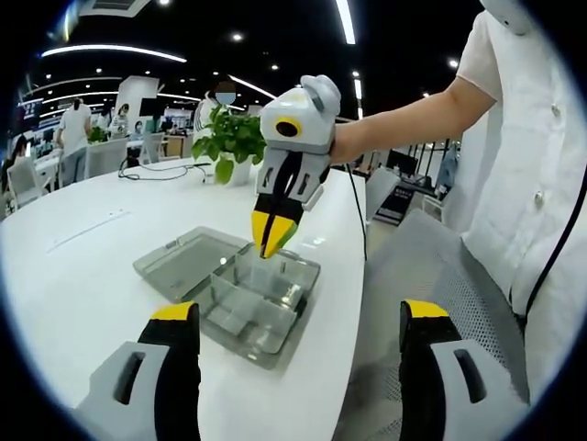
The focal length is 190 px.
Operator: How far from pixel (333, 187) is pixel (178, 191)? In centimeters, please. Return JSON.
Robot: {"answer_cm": 76.6}
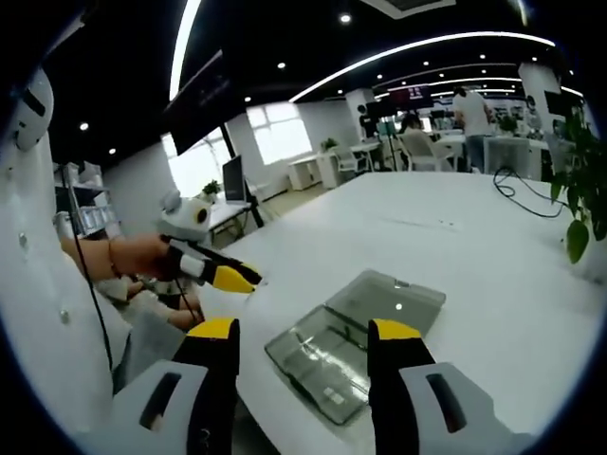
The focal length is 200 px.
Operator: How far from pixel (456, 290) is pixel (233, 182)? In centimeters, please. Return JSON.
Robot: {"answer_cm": 103.9}
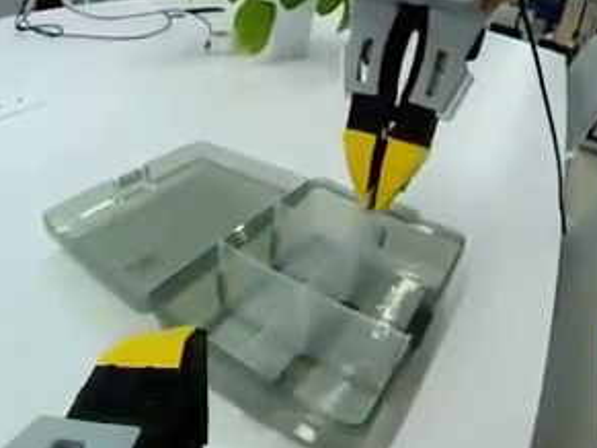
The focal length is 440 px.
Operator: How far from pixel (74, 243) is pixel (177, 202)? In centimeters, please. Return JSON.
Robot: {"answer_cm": 8.6}
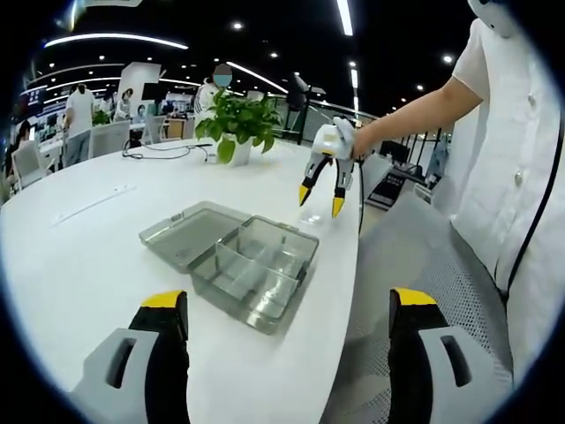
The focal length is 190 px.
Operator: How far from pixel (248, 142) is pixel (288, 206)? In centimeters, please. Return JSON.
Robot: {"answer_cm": 38.0}
